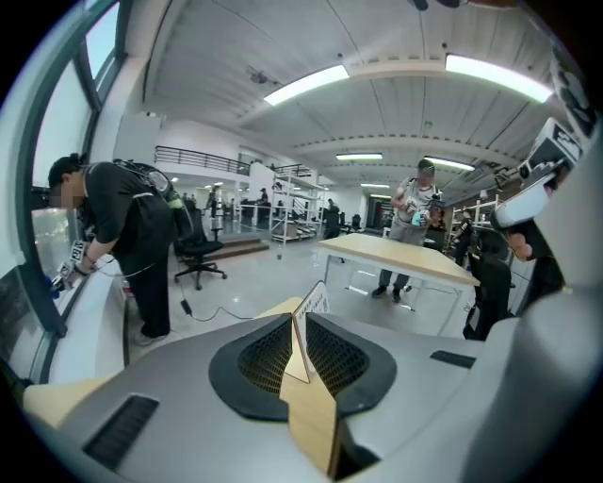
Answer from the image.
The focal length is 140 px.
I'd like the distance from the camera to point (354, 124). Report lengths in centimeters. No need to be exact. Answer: It's roughly 230cm from the lens.
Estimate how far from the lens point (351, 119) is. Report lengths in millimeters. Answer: Roughly 2131mm.
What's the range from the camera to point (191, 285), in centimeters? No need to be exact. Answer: Close to 137cm.
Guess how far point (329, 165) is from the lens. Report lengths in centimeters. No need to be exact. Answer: Roughly 471cm.
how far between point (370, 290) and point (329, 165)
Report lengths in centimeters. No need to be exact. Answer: 451cm
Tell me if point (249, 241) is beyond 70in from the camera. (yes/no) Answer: Yes.
